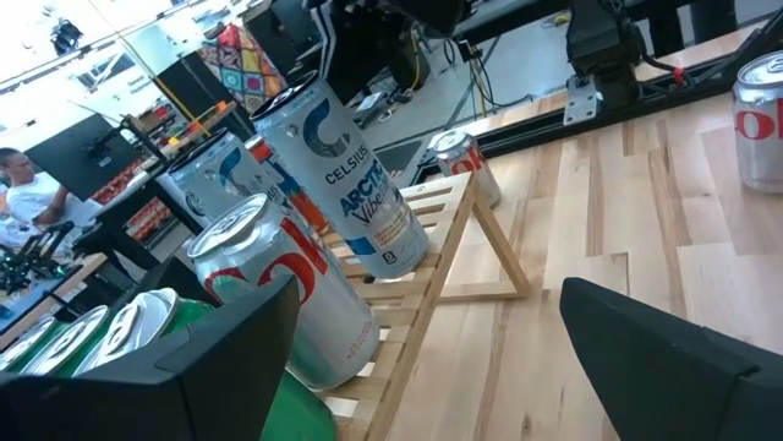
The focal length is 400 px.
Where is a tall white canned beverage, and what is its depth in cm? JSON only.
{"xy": [306, 126], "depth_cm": 22.9}
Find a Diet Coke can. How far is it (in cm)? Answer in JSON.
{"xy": [760, 79], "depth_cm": 33.8}
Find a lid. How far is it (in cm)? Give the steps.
Location: (229, 228)
Edge pixels: (190, 256), (267, 201)
Apparent size = sqrt((267 - 190)**2 + (256 - 201)**2) = 95 px
Real size ~ 5.2 cm
Depth = focal length * real size / apparent size = 400 * 5.2 / 95 = 21.9 cm
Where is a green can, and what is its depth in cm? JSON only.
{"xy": [33, 335], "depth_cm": 26.0}
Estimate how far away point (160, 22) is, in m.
4.511
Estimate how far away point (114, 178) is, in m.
2.799
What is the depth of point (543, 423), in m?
0.338
